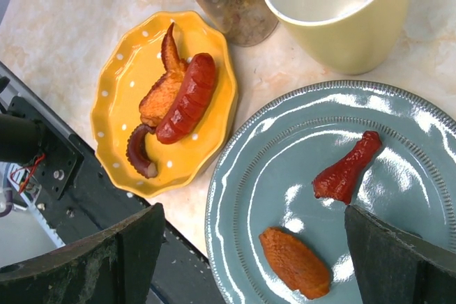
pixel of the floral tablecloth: Not in the image
gripper advance to level with the grey-blue plate seen at (412,181): 50 millimeters
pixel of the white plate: Not found
